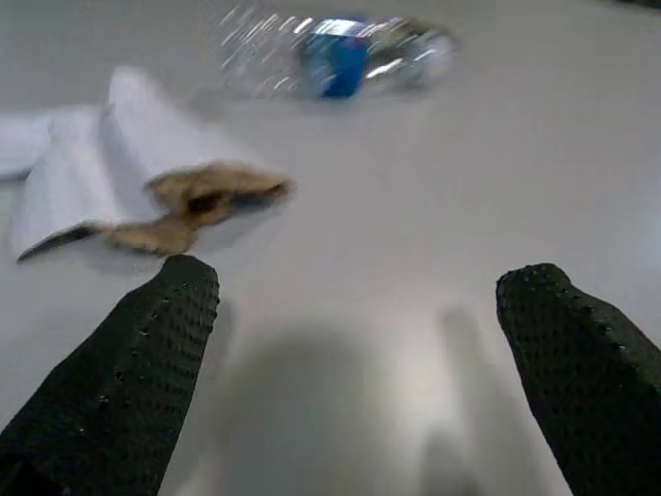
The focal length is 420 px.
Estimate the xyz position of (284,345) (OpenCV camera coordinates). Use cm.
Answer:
(-1.4, 3.0, 12.4)

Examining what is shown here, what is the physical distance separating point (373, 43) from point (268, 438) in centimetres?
21.7

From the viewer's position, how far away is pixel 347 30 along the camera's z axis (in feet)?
0.76

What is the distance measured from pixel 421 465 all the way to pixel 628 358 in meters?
0.06

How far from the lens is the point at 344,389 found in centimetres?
11.7

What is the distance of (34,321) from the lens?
119 mm

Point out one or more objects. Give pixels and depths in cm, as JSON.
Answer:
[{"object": "plastic bottle", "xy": [341, 52], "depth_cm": 22.8}, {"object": "crumpled paper scrap", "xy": [155, 187], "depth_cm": 14.0}]

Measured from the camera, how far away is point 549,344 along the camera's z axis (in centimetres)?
8.0

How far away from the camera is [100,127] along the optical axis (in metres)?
0.18

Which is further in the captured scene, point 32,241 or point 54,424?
point 32,241

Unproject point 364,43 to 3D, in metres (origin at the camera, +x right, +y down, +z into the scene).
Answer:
(0.019, -0.112, 0.232)

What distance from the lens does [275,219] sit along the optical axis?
0.539 ft

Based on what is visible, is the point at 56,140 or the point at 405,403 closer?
the point at 405,403

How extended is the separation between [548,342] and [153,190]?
0.12 metres

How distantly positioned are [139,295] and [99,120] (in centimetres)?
13.8

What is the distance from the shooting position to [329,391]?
0.380ft

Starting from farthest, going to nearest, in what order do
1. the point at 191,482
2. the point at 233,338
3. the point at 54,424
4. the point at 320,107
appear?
the point at 320,107
the point at 233,338
the point at 191,482
the point at 54,424

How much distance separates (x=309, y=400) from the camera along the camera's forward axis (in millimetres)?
113
